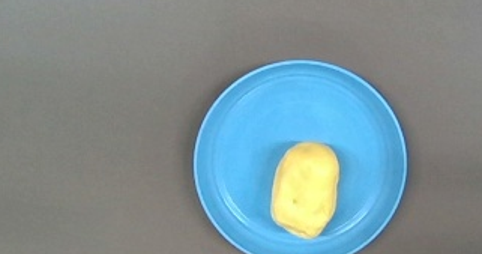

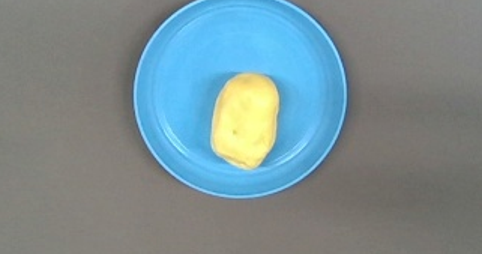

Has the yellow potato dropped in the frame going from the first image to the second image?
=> No.
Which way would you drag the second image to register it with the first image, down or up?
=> Down.
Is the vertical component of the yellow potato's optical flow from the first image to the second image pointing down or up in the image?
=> Up.
